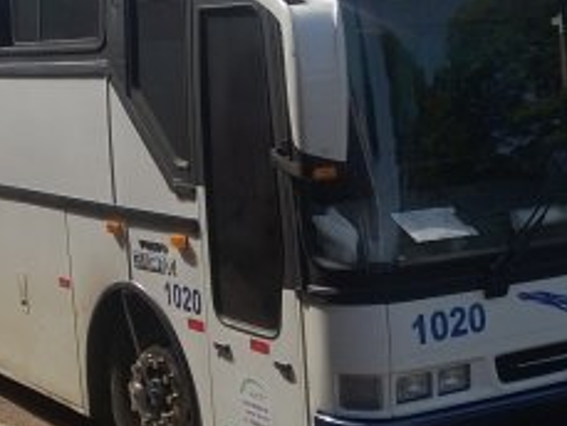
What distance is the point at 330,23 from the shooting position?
426 cm

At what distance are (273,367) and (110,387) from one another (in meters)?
1.76

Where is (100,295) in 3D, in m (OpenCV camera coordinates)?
(-0.88, 0.40, 6.41)

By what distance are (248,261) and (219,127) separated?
537 mm

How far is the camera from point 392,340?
15.3ft

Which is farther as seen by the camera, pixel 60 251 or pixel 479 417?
pixel 60 251

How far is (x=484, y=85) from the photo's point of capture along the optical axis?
495cm

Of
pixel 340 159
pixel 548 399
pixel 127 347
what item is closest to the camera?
pixel 340 159

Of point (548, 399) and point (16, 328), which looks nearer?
point (548, 399)

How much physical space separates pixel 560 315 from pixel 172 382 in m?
1.86

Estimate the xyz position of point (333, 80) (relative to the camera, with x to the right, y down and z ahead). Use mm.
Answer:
(158, -421, 4205)

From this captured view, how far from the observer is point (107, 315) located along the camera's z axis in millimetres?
6469

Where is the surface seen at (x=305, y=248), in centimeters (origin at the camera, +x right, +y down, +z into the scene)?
(8, 13, 472)

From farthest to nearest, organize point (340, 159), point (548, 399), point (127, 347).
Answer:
point (127, 347)
point (548, 399)
point (340, 159)

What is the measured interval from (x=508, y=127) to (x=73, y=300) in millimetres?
2681

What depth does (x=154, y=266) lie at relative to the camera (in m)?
5.86

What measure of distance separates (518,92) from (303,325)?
1220 mm

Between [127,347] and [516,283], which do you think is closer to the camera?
[516,283]

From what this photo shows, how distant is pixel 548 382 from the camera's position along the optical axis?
506cm

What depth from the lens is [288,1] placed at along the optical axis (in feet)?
14.8

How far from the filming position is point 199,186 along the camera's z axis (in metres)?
5.36

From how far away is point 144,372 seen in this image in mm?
6106

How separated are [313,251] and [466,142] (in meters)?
0.71
